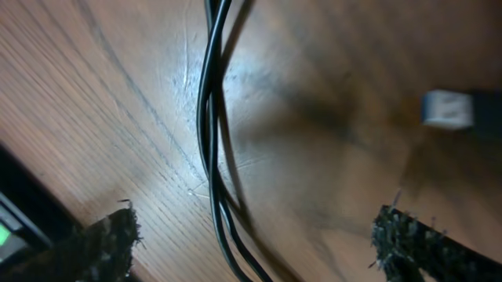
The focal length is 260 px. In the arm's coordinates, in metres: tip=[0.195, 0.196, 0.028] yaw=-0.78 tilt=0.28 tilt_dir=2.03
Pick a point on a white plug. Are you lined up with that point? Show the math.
White plug: at (447, 105)
Spot straight below the gripper: (269, 181)
Error right in the image ≈ 0.067 m
Error up in the image ≈ 0.046 m
Image right, in the arm's axes = (cos(yaw), sin(yaw)) = (cos(-0.78), sin(-0.78)) = (0.711, -0.703)
Image up, in the arm's axes = (-sin(yaw), cos(yaw)) = (0.703, 0.711)
Move = error right × image right + error up × image up = 0.067 × (0.711, -0.703) + 0.046 × (0.703, 0.711) = (0.080, -0.014) m
Target = tip + move = (0.195, 0.196) + (0.080, -0.014) = (0.275, 0.182) m
Distance to move = √(0.080² + (-0.014)²) = 0.081 m
Lined up (within 0.02 m)? 0.081 ≥ 0.02, so no
